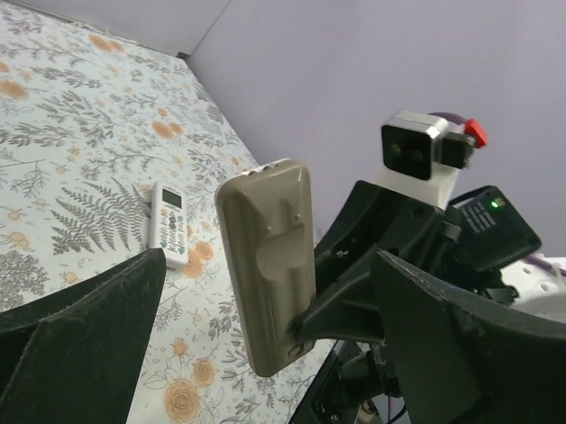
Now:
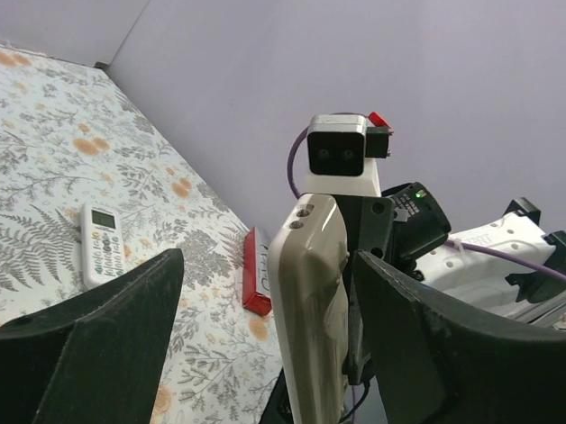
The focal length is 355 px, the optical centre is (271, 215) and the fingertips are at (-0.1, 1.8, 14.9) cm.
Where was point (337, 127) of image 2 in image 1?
[410, 124]
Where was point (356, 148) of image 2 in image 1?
[425, 150]
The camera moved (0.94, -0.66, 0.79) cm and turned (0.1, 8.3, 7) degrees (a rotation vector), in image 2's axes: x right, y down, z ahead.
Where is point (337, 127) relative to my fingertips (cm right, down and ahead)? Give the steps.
In image 1: (410, 124)
Lens distortion: too large to triangulate
Depth ≈ 24.8 cm
Right of the camera = (x - centre x) · depth / focal length = (337 - 271) · 24.8 / 355 = 4.6 cm
Down from the camera = (y - centre y) · depth / focal length = (127 - 215) · 24.8 / 355 = -6.1 cm
From the fingertips = (right, down, depth) - fingertips = (4.6, -6.1, 24.8) - (-0.1, 1.8, 14.9) = (4.7, -7.9, 9.9) cm
Between the fingers? no
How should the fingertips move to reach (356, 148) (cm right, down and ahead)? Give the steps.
In image 1: (425, 150)
Lens distortion: small
With the camera's turn undone = (425, 150) rotated by (-0.1, -8.3, -7) degrees = (359, 139)
Parallax in y = 139 - 148 = -9 px, too small to triangulate
Depth ≈ 25.2 cm
Right of the camera = (x - centre x) · depth / focal length = (356 - 271) · 25.2 / 355 = 6.0 cm
Down from the camera = (y - centre y) · depth / focal length = (148 - 215) · 25.2 / 355 = -4.8 cm
From the fingertips = (right, down, depth) - fingertips = (6.0, -4.8, 25.2) - (-0.1, 1.8, 14.9) = (6.1, -6.6, 10.3) cm
Between the fingers? no
